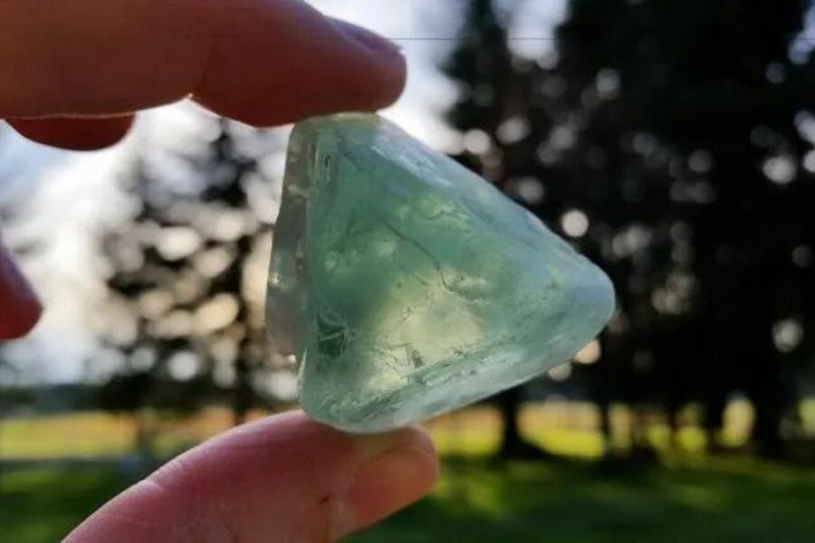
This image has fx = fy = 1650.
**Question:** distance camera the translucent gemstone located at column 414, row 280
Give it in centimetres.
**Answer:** 20.0 centimetres

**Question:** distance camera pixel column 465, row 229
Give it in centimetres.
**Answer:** 20.2 centimetres

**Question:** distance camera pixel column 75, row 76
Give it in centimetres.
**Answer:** 21.4 centimetres

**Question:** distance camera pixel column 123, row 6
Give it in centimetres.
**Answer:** 21.5 centimetres

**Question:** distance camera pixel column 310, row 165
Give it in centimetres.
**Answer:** 21.6 centimetres

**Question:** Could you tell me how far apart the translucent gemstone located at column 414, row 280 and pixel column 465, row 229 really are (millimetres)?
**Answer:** 9 millimetres

